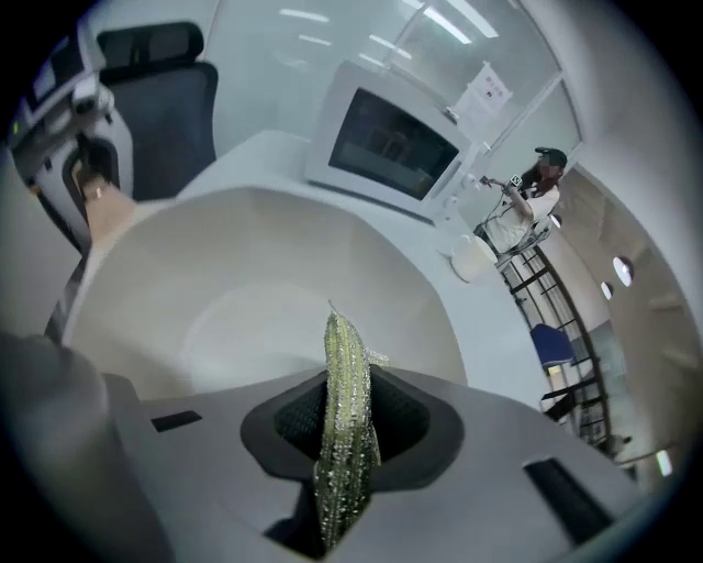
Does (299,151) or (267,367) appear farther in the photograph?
(299,151)

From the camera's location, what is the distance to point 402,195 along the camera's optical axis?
0.39m

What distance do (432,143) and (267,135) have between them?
57.3 cm

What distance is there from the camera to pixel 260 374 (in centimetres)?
12.8

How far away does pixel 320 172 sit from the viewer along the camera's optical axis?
31.9 cm

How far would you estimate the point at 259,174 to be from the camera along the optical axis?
0.29 metres

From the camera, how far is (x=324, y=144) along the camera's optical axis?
273mm

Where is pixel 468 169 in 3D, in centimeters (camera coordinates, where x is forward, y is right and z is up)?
(32.8, 28.4, 28.2)

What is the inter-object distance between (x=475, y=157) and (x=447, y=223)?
29.8 cm

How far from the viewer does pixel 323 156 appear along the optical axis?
294mm

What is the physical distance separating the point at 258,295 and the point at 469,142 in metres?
0.51

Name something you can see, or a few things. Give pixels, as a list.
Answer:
- thin glittery green scrubber [344,395]

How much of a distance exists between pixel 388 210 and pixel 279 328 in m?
0.38

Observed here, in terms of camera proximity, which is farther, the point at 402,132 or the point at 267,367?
the point at 402,132

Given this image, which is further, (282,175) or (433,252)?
(433,252)

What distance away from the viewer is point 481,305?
351 mm

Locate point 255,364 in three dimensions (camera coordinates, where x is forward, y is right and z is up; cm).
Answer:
(13.0, -9.3, -7.6)

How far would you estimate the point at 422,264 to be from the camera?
0.33m
